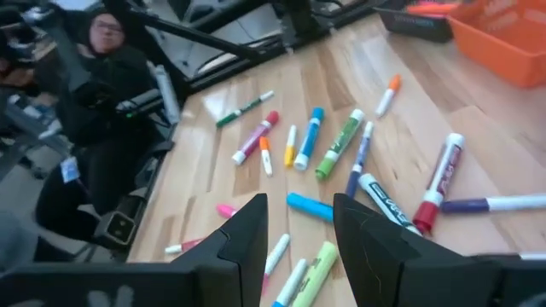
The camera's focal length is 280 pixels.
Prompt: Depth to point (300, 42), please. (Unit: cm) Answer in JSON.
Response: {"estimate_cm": 63.7}

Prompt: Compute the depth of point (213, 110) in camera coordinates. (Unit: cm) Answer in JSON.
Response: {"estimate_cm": 63.0}

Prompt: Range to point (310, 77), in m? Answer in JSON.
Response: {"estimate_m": 0.544}

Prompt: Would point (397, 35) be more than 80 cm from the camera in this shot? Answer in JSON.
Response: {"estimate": false}

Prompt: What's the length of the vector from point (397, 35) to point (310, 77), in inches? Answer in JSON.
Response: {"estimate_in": 6.9}

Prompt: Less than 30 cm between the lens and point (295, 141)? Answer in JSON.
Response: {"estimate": false}

